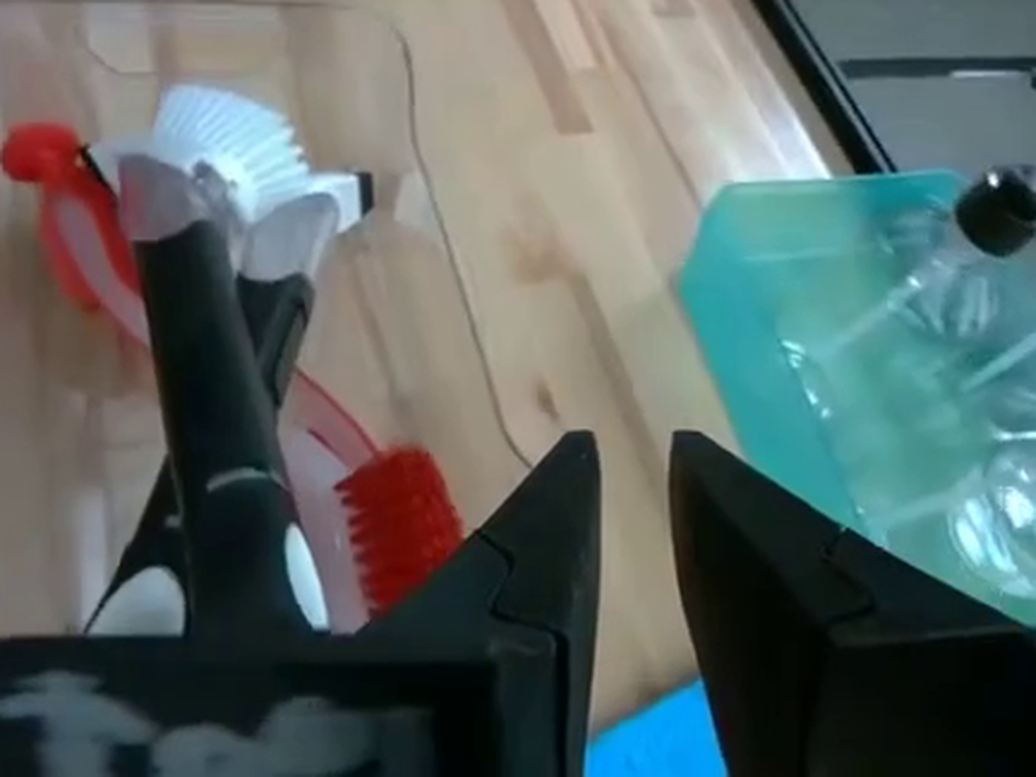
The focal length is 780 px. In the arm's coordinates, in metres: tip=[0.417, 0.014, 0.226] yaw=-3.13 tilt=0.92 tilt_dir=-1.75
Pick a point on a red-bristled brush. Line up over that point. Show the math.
Red-bristled brush: at (401, 514)
Spot straight below the gripper: (456, 686)
Error right in the picture ≈ -0.030 m
Error up in the picture ≈ 0.044 m
Picture right, in the arm's axes = (cos(yaw), sin(yaw)) = (cos(-3.13), sin(-3.13)) = (-1.000, -0.012)
Picture up, in the arm's axes = (-sin(yaw), cos(yaw)) = (0.012, -1.000)
Move = error right × picture right + error up × picture up = -0.030 × (-1.000, -0.012) + 0.044 × (0.012, -1.000) = (0.031, -0.044) m
Goal = tip + move = (0.417, 0.014) + (0.031, -0.044) = (0.448, -0.030) m
Distance to move = √(0.031² + (-0.044)²) = 0.054 m
Already lined up (within 0.02 m)? 0.054 ≥ 0.02, so no
